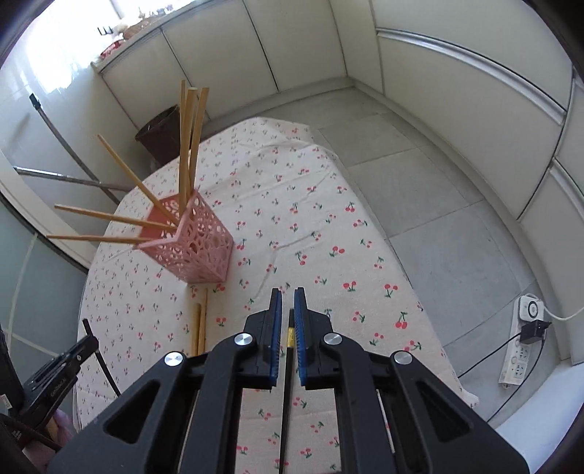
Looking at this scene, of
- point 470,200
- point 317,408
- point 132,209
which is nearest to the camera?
point 317,408

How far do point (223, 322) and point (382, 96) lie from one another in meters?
1.089

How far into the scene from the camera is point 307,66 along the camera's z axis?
0.934 m

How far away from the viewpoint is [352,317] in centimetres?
21.1

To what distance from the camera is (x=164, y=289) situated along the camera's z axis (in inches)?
11.81

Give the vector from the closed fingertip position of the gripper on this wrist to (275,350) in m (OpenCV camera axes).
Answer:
(-0.006, 0.002, -0.057)

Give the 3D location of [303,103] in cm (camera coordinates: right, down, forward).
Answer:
(8.6, -75.3, 106.9)

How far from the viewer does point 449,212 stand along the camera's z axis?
0.510m

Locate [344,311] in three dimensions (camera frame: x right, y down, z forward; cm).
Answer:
(5.7, 7.2, 21.7)

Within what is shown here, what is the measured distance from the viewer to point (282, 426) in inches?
6.50

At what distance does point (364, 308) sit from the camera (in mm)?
212

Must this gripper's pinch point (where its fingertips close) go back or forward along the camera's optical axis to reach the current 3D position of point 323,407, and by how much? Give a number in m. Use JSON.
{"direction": "forward", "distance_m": 0.039}

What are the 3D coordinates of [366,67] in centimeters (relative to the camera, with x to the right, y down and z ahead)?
(36.2, -80.2, 76.1)

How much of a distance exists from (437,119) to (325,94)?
0.759 metres

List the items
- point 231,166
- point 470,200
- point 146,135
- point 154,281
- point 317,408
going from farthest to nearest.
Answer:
1. point 146,135
2. point 470,200
3. point 231,166
4. point 154,281
5. point 317,408

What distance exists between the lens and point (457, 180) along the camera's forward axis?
55.2 cm

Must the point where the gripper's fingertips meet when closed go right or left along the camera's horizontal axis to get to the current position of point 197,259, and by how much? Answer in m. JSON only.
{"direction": "left", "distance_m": 0.100}

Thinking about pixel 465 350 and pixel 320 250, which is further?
pixel 465 350

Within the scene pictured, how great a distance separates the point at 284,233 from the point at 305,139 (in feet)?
0.950

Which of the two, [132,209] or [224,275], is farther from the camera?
[132,209]

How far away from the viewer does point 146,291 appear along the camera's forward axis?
308 mm

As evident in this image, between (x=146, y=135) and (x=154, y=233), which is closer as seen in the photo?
(x=154, y=233)

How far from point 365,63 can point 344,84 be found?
1.042 ft

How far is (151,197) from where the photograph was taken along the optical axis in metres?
0.233

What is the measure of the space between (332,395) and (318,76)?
1338 millimetres

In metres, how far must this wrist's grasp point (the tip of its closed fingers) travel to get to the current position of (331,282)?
0.119

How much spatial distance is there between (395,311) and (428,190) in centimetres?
53.3
